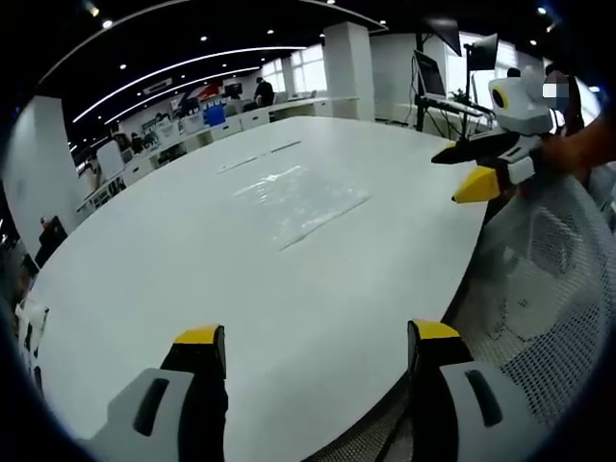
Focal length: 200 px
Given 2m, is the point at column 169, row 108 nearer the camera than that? No
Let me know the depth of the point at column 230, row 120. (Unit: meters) 1.978m, roughly.
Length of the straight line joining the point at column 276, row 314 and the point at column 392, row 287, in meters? Roughly 0.118m in a straight line.
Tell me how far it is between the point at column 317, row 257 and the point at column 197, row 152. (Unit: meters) The distance is about 0.948m.
